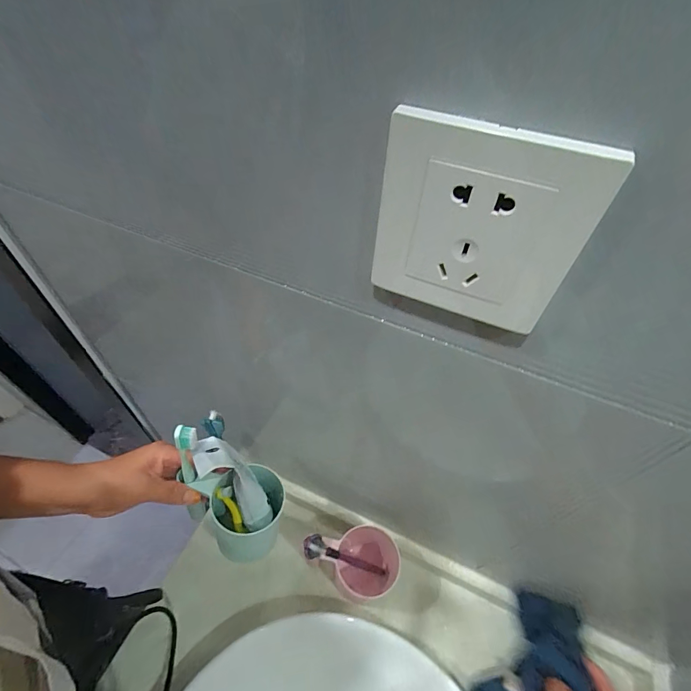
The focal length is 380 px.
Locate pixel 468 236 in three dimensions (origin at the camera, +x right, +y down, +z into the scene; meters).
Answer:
(0.053, -0.047, 0.165)

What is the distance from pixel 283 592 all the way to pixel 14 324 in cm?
94.6

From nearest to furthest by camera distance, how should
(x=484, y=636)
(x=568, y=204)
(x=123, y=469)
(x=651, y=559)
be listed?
(x=568, y=204) → (x=123, y=469) → (x=651, y=559) → (x=484, y=636)

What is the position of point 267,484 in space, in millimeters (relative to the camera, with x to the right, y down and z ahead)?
(-87, 155, 421)

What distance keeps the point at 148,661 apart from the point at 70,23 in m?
0.608

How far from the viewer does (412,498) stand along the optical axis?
527mm

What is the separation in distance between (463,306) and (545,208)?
6.0 cm

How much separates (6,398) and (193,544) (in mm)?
1181

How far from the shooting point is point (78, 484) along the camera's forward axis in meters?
0.350

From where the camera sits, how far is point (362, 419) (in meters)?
0.515

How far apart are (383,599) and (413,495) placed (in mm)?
136

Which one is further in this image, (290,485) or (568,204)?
(290,485)

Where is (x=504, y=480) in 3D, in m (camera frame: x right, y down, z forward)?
(0.212, 0.181, 0.506)

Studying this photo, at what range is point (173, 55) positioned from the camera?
130 mm

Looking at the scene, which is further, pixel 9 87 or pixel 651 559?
pixel 651 559

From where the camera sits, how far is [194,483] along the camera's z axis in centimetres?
39.5

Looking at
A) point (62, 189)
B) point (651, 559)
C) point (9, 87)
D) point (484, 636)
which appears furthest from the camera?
point (484, 636)

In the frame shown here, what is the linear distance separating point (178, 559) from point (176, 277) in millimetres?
386

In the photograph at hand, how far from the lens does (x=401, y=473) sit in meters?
0.524

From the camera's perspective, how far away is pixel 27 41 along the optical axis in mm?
192

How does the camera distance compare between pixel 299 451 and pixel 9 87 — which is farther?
pixel 299 451

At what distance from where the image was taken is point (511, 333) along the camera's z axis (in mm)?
195

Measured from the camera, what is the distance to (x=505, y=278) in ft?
0.564
